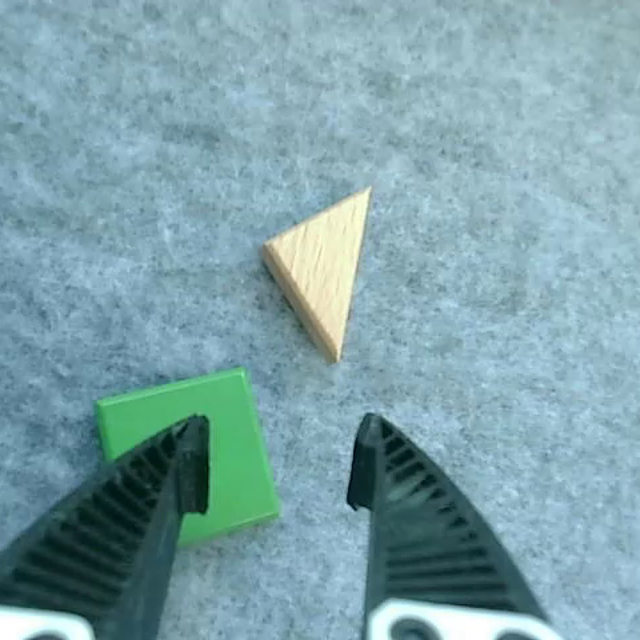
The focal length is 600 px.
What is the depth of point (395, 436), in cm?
11.3
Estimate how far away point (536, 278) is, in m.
0.173
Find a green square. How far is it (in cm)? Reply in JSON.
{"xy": [236, 462], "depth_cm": 13.7}
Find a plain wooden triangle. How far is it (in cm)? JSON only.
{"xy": [324, 267], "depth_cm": 15.0}
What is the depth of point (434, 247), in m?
0.169
